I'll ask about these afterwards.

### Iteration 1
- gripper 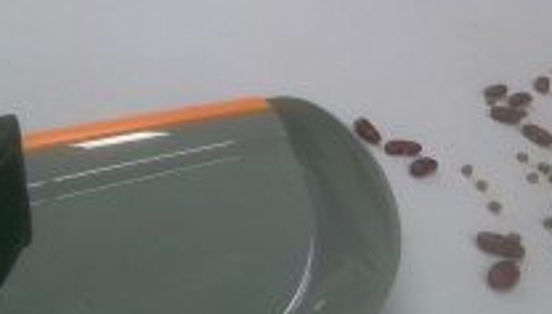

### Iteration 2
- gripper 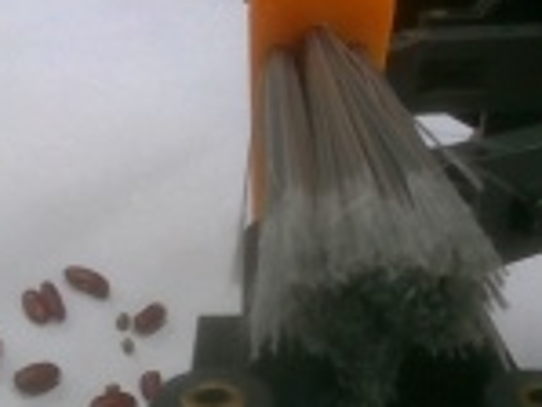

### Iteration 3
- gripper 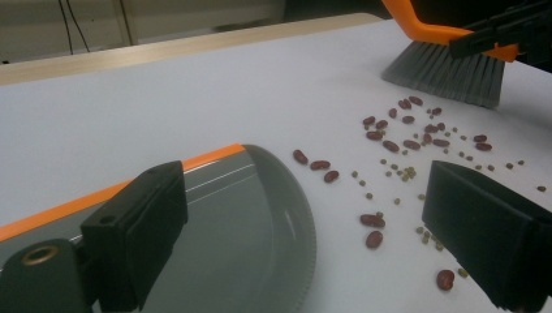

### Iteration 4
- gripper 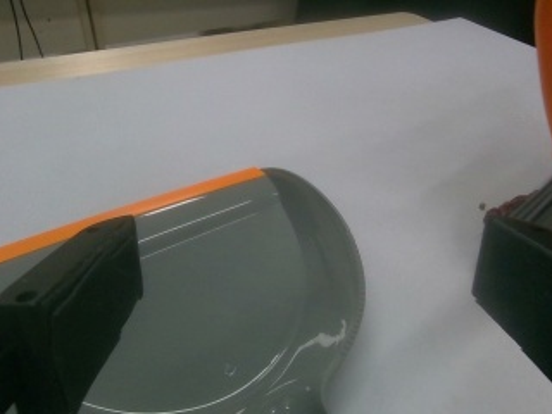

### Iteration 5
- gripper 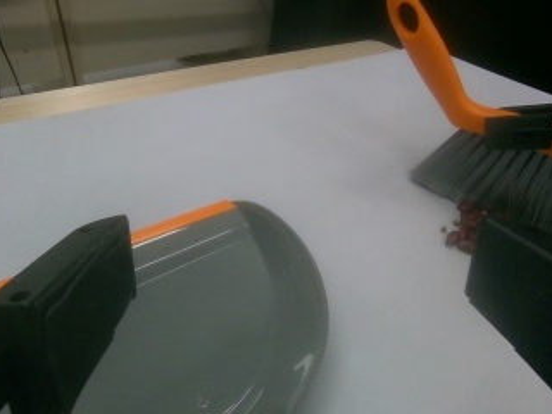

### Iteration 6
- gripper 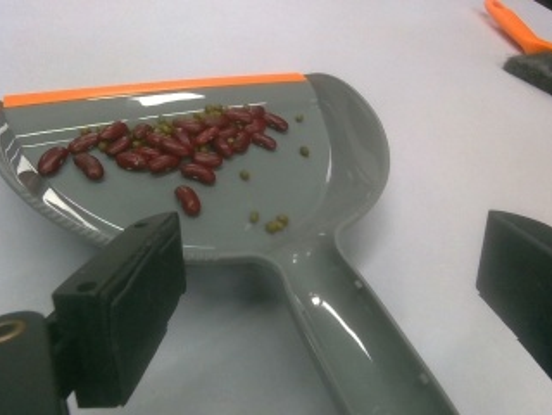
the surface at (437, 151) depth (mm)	242
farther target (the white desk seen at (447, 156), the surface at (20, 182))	white desk seen at (447, 156)
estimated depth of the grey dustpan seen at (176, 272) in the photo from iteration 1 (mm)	199
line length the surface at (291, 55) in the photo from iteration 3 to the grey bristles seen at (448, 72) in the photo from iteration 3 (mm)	219
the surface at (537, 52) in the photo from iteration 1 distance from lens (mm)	397
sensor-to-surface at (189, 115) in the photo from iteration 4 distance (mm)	311
